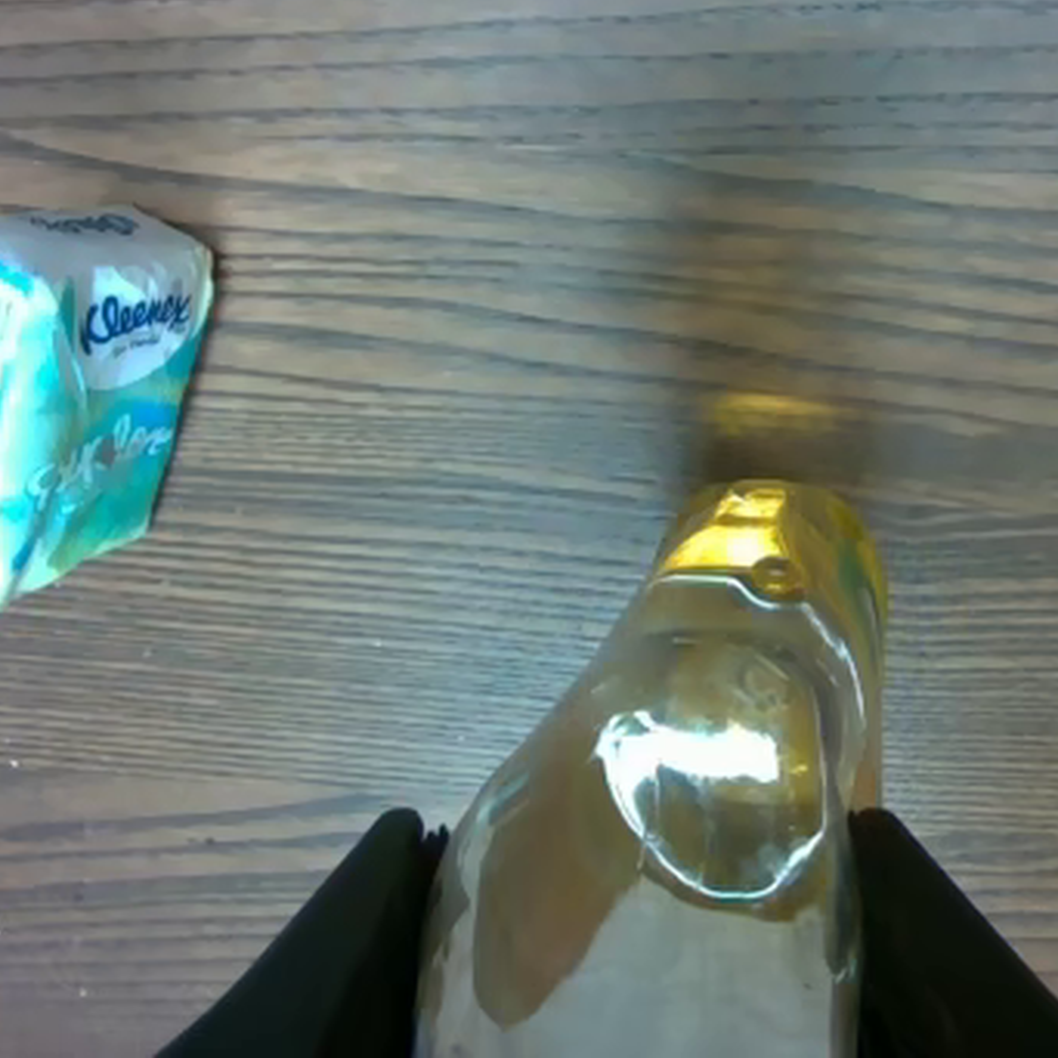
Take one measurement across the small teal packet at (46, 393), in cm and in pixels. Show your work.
Real span: about 7.6 cm
Edge pixels: (8, 602), (80, 215)
Span in the image = sqrt((80 - 8)^2 + (602 - 215)^2) = 394 px
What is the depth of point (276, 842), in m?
0.273
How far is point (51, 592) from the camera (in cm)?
24.7
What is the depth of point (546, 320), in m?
0.215
